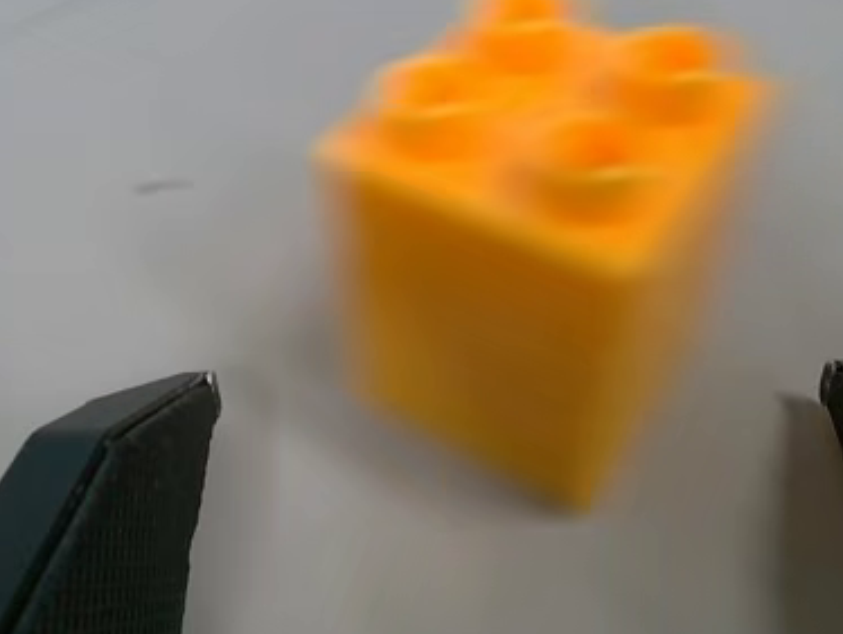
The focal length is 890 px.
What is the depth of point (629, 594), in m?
0.09
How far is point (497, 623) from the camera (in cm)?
8.9
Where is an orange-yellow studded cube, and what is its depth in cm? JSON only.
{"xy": [528, 177], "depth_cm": 7.5}
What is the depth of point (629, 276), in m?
0.07
